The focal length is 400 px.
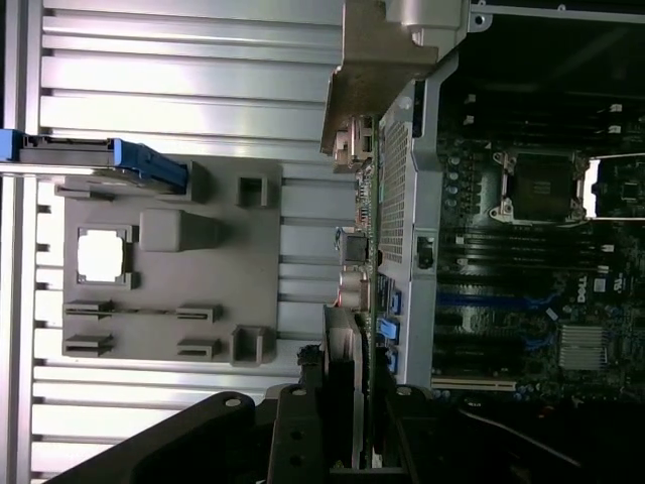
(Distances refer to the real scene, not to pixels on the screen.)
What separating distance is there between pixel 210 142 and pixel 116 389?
27.8 cm

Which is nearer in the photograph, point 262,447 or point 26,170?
point 262,447

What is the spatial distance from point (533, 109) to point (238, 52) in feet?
0.994

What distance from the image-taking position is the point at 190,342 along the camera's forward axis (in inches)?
15.66

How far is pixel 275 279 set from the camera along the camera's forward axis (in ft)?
1.336

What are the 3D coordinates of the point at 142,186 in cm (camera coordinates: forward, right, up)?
(30.7, -13.9, 4.7)

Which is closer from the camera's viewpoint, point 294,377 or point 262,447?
point 262,447

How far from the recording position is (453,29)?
0.793ft

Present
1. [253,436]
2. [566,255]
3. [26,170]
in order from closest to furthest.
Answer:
[253,436], [26,170], [566,255]

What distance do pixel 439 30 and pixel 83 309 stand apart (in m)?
0.385

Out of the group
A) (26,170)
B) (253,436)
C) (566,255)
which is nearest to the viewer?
(253,436)

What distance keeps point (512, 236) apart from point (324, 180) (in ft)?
0.647

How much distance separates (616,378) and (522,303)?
5.03 inches

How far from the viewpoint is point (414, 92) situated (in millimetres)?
257

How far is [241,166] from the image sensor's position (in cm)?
40.5

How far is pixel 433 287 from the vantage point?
9.64 inches

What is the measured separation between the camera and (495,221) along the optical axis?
394mm

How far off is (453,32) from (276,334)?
309 mm

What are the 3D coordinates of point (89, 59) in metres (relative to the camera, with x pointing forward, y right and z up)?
(0.405, -0.240, 0.193)

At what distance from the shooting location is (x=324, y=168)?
0.408m

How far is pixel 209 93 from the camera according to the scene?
40.6 centimetres

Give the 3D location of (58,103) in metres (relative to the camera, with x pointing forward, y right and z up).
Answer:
(0.405, -0.271, 0.148)

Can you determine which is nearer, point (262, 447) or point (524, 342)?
point (262, 447)
